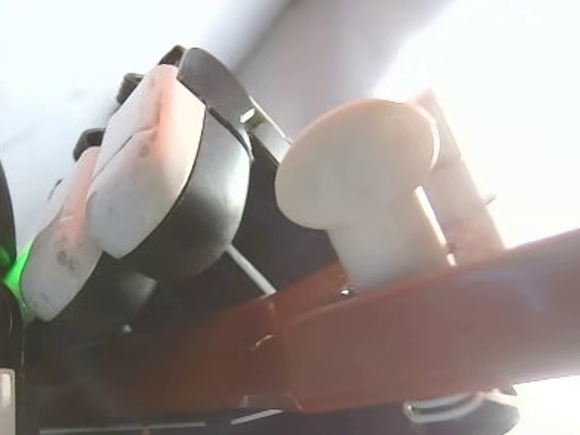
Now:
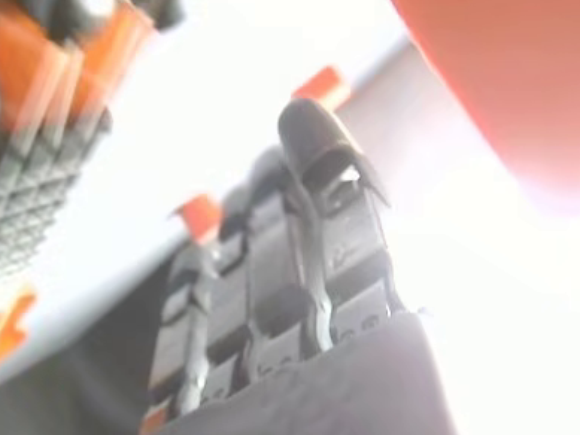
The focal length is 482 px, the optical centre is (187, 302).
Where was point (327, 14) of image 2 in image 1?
out of view
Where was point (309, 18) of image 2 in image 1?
out of view
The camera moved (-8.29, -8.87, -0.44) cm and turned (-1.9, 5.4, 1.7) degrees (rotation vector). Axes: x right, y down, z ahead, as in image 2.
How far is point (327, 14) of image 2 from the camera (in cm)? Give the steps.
Same point in image 1: out of view, so can't triangulate
Estimated depth ≈ 20.6 cm
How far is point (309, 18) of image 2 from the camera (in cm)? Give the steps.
Same point in image 1: out of view, so can't triangulate
Estimated depth ≈ 20.0 cm
